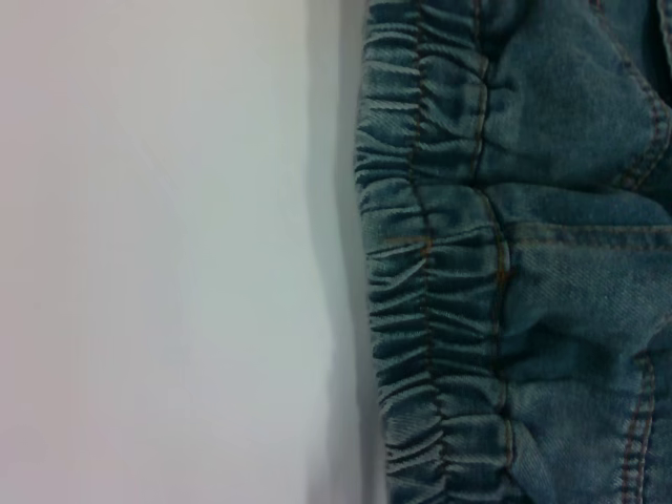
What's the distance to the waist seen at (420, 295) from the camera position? ~19.8cm
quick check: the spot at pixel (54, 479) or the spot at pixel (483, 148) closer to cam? The spot at pixel (54, 479)
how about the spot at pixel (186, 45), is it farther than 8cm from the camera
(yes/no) Yes
